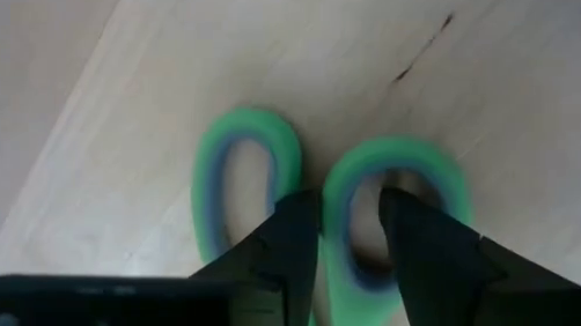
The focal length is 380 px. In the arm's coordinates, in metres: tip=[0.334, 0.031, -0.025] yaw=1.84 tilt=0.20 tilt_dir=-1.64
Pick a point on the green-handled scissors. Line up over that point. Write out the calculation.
Green-handled scissors: at (365, 293)
Where the gripper would land: (344, 205)
Error right in the image ≈ 0.008 m
Error up in the image ≈ -0.020 m
Image right, in the arm's axes = (cos(yaw), sin(yaw)) = (cos(1.84), sin(1.84)) = (-0.266, 0.964)
Image up, in the arm's axes = (-sin(yaw), cos(yaw)) = (-0.964, -0.266)
Move = error right × image right + error up × image up = 0.008 × (-0.266, 0.964) + (-0.020) × (-0.964, -0.266) = (0.017, 0.013) m
New position = tip + move = (0.334, 0.031) + (0.017, 0.013) = (0.351, 0.044) m
Distance to move = √(0.017² + 0.013²) = 0.021 m
Lined up to begin with (within 0.02 m)? 0.021 ≥ 0.02, so no
